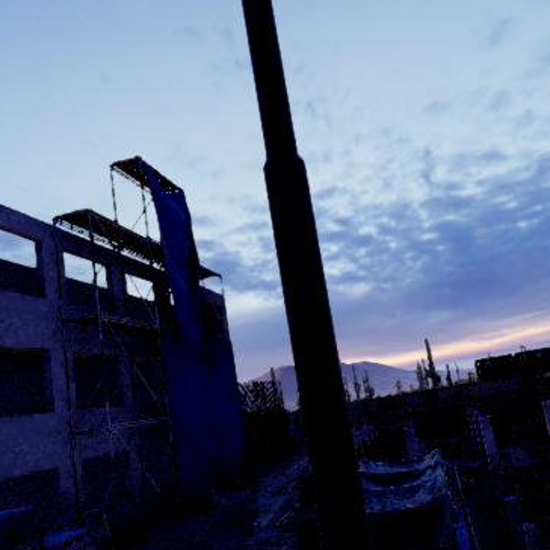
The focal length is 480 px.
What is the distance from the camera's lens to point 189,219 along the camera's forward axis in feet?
85.8

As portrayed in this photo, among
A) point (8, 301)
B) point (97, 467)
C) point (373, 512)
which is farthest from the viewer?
point (97, 467)

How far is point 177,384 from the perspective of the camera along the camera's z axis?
70.2 ft

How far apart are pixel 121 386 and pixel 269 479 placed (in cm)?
946

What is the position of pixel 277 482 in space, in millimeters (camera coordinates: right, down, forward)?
(145, 10549, 23564)

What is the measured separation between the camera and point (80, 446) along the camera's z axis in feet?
57.0

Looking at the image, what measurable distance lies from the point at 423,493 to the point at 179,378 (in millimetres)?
14113

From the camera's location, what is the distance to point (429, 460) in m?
13.1

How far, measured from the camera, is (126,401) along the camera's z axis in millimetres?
20552

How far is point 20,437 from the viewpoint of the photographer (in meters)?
15.1

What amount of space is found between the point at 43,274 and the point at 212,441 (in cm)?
1107

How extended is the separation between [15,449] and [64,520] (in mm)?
2662

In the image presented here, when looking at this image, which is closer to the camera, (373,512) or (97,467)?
(373,512)

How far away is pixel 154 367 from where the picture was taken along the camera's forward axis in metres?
30.9

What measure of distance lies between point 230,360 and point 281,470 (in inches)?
281

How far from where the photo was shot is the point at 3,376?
20.0 metres

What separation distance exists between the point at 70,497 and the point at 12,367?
6877mm

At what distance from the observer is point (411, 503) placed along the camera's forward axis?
940cm

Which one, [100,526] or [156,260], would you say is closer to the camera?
[100,526]

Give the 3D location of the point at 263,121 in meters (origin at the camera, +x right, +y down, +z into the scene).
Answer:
(-0.08, -1.19, 3.97)

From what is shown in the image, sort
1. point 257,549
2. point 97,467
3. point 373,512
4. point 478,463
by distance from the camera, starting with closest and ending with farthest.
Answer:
1. point 373,512
2. point 257,549
3. point 97,467
4. point 478,463

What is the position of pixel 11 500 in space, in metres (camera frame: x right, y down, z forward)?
(-10.22, 8.87, 18.78)

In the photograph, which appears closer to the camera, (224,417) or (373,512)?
(373,512)
